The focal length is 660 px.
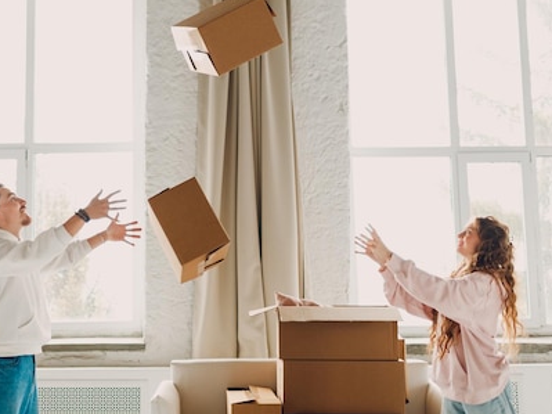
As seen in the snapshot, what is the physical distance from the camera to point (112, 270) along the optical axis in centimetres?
354

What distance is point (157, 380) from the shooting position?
3100mm

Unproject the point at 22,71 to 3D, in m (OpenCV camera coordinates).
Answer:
(-1.39, -0.75, 3.55)

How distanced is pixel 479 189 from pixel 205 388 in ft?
6.40

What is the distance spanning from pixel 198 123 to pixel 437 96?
1.39m

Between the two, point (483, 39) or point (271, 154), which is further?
point (483, 39)

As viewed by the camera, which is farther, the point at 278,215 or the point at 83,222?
the point at 278,215

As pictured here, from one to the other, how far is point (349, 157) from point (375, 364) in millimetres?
1331

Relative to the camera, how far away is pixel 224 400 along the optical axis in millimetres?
2598

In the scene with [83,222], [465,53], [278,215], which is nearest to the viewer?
[83,222]

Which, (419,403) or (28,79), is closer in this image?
(419,403)

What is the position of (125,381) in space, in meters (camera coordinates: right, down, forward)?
(-0.71, 0.82, 3.07)

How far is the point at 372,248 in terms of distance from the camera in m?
2.38

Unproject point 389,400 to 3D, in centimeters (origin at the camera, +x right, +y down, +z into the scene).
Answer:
(38, 66, 228)

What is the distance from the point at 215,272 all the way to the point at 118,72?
51.1 inches

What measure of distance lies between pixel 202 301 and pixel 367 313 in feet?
3.59

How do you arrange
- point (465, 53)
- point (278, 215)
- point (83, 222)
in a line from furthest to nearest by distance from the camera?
point (465, 53) > point (278, 215) > point (83, 222)

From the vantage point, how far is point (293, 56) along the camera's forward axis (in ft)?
11.0

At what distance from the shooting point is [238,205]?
3171 millimetres

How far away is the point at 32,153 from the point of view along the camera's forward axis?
3503mm

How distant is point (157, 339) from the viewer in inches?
127

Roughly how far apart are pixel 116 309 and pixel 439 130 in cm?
203

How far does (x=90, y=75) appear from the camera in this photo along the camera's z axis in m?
3.60
